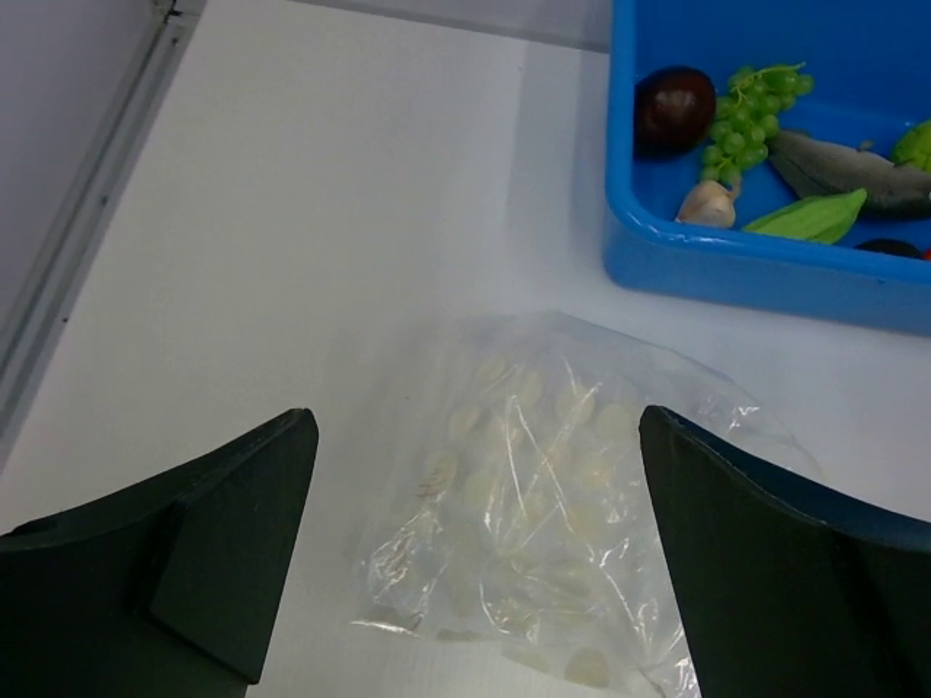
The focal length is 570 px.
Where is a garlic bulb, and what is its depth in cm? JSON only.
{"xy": [709, 202], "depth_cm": 47.4}
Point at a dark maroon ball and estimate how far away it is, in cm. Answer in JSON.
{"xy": [674, 101], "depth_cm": 47.9}
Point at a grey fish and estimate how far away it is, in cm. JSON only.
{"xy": [819, 167], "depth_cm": 51.5}
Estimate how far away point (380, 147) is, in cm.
52.2
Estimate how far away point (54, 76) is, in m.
0.48
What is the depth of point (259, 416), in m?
0.42
